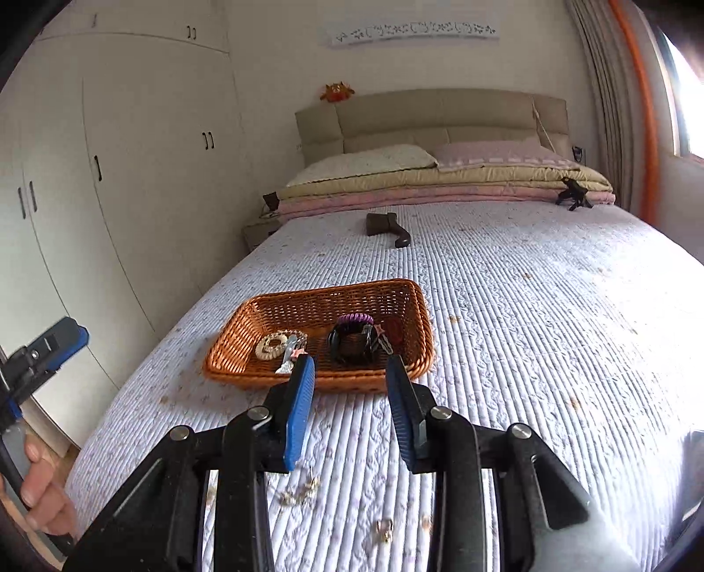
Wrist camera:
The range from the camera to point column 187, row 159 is 124 centimetres.
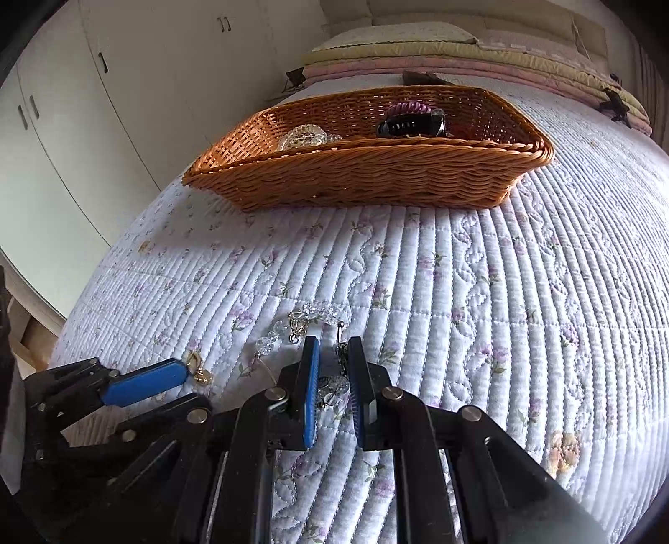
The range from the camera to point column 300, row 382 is 9 centimetres.
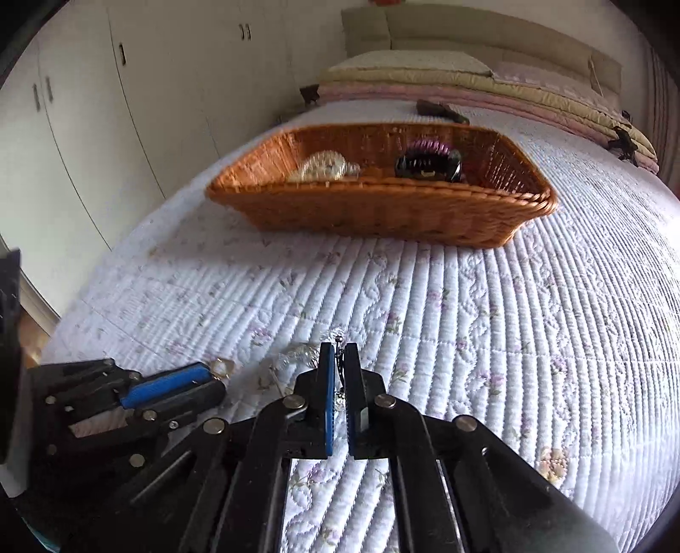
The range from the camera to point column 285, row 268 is 20 centimetres.
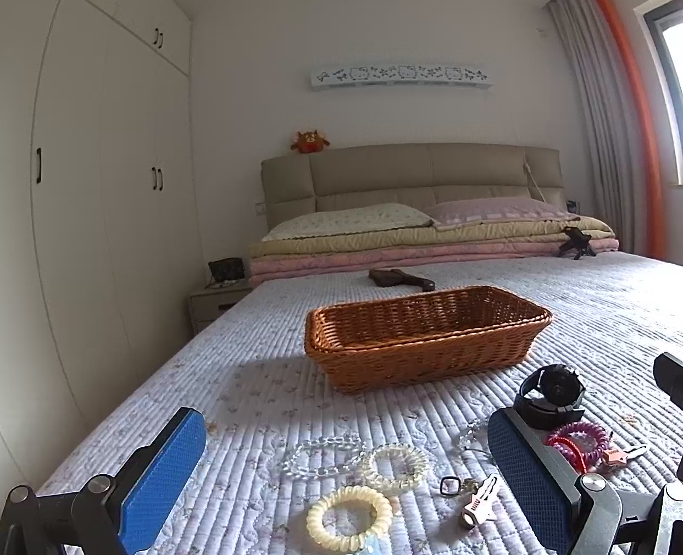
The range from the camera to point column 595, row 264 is 103 centimetres.
